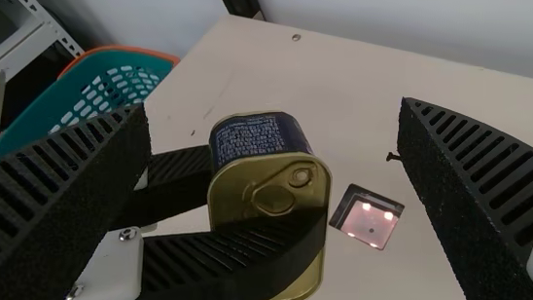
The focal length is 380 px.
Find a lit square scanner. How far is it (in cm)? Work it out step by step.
Location: (367, 216)
Opposite edges: (339, 202), (393, 229)
Size in the image = sqrt((393 - 339)^2 + (229 - 202)^2) = 60 px
Actual size: about 6.1 cm
Distance from the camera = focal length * actual size / size in the image = 380 * 6.1 / 60 = 38.6 cm
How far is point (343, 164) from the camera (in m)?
0.43
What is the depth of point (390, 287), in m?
0.34
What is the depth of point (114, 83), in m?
0.87
